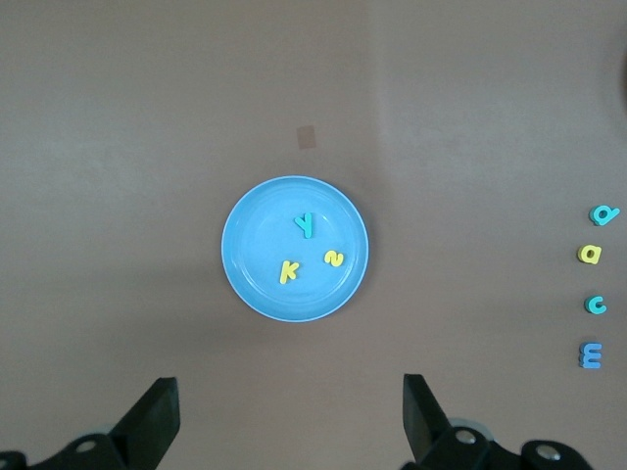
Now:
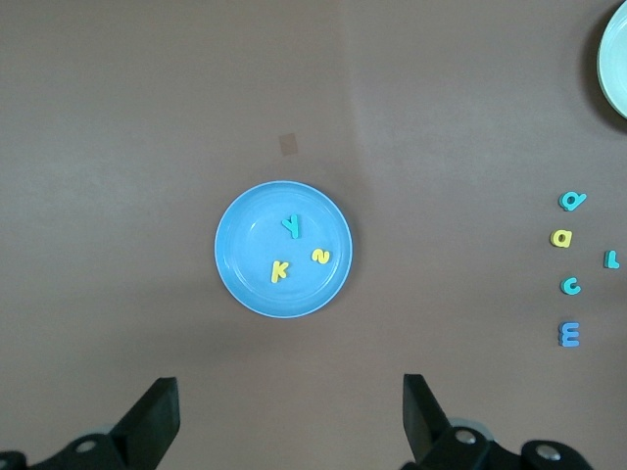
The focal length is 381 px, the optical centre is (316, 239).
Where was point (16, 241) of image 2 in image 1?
[9, 223]
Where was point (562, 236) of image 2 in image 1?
[591, 252]
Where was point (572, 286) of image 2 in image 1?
[598, 305]
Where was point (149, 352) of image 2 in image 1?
[145, 350]
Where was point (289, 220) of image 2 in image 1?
[302, 218]
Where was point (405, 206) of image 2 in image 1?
[426, 210]
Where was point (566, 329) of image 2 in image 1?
[588, 350]
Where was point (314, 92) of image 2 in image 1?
[338, 83]
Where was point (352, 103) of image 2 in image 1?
[377, 97]
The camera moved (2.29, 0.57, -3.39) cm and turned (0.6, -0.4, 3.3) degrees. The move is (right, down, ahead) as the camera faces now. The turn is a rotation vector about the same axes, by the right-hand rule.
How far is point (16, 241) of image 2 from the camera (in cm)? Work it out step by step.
Match in image 1: (9, 223)
Lens distortion: small
With the camera's turn undone = (9, 223) rotated by (-0.6, 0.4, -3.3) degrees = (13, 245)
Disparity in y = 245 − 241 = 4 px, too small to triangulate
Depth ≈ 58.3 cm
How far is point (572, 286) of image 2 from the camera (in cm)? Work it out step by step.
Match in image 1: (598, 305)
Lens distortion: small
With the camera's turn undone = (598, 305) rotated by (-0.6, 0.4, -3.3) degrees = (606, 293)
Disparity in x = 606 − 572 = 34 px
Pixels from centre = 606 − 316 = 290 px
Depth = (focal length × move right − pixels from centre × move ahead) ÷ disparity = (381 × 2.29 − 290 × (-3.39)) ÷ 34 = (872.49 − (-983.1)) ÷ 34 = 1855.59 ÷ 34 = 54.6 cm
